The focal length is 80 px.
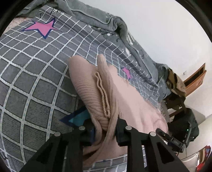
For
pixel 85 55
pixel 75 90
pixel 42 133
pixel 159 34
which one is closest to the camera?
pixel 42 133

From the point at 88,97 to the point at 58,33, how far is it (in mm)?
270

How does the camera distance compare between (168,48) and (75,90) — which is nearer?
(75,90)

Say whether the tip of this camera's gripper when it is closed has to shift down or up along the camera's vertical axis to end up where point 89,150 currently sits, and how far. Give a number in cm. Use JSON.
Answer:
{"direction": "down", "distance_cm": 3.4}

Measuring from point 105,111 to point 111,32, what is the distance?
1.465 feet

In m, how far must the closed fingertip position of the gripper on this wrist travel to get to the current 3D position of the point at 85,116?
0.04

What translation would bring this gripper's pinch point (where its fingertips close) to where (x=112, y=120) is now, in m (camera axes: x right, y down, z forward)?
(0.009, -0.002, -0.040)

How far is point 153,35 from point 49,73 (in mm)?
1001

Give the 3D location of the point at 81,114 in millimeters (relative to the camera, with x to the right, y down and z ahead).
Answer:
(-42, 39, 138)

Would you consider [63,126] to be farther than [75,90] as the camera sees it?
No

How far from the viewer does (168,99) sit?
0.85 metres

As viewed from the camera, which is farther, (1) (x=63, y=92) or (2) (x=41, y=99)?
(1) (x=63, y=92)

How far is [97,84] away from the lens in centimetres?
11.2

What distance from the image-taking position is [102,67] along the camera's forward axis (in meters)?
0.12

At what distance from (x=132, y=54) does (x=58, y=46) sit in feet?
1.46

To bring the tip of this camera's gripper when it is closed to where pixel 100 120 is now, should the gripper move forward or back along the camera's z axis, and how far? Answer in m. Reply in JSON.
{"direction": "back", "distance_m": 0.039}

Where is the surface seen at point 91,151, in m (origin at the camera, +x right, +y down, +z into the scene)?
(-0.016, 0.072, 0.078)

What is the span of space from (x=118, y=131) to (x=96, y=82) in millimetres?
72

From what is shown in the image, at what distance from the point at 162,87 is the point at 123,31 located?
1.948 ft

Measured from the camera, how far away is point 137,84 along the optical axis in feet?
1.54

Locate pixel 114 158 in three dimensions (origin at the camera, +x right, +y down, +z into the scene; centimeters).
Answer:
(2.1, 14.2, 13.1)

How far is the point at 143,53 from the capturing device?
569 mm

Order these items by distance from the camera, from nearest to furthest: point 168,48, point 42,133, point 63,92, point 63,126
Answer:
point 42,133, point 63,126, point 63,92, point 168,48

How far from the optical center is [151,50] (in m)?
0.76

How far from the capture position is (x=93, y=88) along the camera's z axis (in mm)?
108

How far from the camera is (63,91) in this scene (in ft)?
0.44

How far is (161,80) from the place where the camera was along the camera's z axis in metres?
0.63
